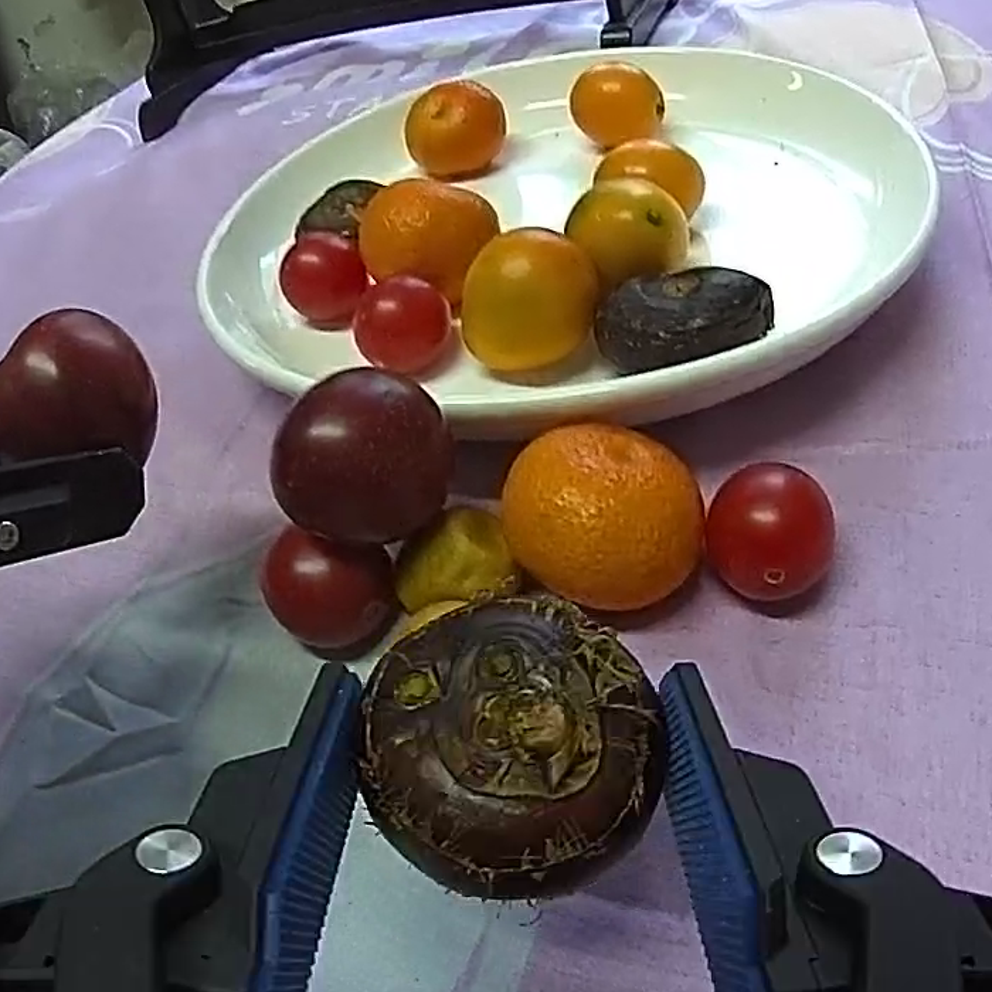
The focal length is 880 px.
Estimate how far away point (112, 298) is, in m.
0.367
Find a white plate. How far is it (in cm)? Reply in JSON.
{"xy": [818, 182], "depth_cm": 30.0}
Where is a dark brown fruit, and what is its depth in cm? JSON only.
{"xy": [510, 751], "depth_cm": 10.2}
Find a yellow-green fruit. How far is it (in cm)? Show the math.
Pixel: (455, 560)
Edge pixels: (396, 567), (506, 547)
Apparent size = √((506 − 396)² + (567 − 547)²) = 112 px
Real size ≈ 2.5 cm
Distance from the camera = focal length × real size ÷ apparent size = 880 × 2.5 ÷ 112 = 19.6 cm
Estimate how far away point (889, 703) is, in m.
0.162
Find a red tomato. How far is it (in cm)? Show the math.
Pixel: (771, 527)
Edge pixels: (770, 464), (770, 601)
Apparent size = 601 − 464 = 137 px
Real size ≈ 2.9 cm
Distance from the camera = focal length × real size ÷ apparent size = 880 × 2.9 ÷ 137 = 18.6 cm
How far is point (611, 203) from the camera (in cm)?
24.2
